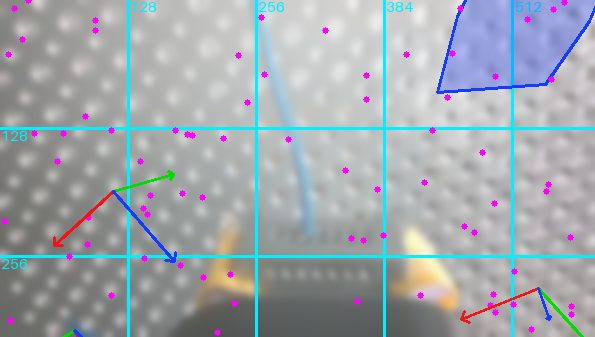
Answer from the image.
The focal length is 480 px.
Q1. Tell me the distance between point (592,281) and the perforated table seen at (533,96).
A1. 0.120 m

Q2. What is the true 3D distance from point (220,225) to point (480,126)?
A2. 0.145 m

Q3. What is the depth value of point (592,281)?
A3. 0.272 m

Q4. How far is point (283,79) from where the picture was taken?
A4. 0.233 m

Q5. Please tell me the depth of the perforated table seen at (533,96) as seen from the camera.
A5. 0.237 m

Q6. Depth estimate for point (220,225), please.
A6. 0.258 m

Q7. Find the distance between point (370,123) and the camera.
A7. 0.247 m

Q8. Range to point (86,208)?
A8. 0.254 m

